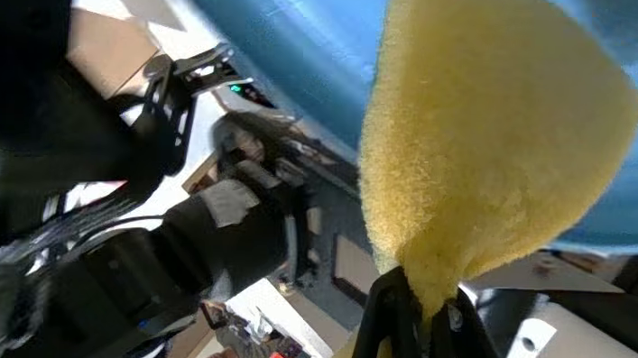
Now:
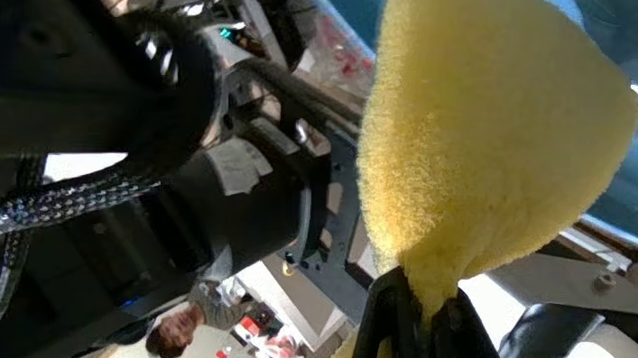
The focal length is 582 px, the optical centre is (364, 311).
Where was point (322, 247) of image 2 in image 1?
[311, 265]
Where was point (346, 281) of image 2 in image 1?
[337, 295]
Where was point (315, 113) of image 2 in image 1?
[290, 150]
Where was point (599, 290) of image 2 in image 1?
[541, 273]
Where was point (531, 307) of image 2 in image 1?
[483, 294]
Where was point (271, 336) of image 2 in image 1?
out of view
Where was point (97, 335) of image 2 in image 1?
[118, 352]
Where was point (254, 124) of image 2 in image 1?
[240, 166]
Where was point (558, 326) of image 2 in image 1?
[508, 309]
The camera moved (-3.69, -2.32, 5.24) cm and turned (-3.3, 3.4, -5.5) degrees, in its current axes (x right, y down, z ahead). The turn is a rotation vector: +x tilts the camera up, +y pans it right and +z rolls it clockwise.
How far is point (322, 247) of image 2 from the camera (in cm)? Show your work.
In image 1: (311, 265)
Lens distortion: small
Without the rotation = (311, 265) rotated by (3.3, -3.4, 5.5) degrees = (282, 224)
Disparity in x = 282 - 322 = -40 px
Pixels from centre = 282 - 364 = -82 px
Depth = (focal length * move right - pixels from centre * move ahead) / disparity = (582 * (-3.69) - (-82) * 5.24) / (-40) = (-2147.58 - (-429.68)) / (-40) = -1717.9 / (-40) = 42.9 cm
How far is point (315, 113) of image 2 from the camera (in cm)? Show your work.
In image 1: (290, 150)
Lens distortion: small
Without the rotation = (290, 150) rotated by (3.3, -3.4, 5.5) degrees = (271, 103)
Disparity in x = 271 - 315 = -44 px
Pixels from centre = 271 - 364 = -93 px
Depth = (focal length * move right - pixels from centre * move ahead) / disparity = (582 * (-3.69) - (-93) * 5.24) / (-44) = (-2147.58 - (-487.32)) / (-44) = -1660.26 / (-44) = 37.7 cm
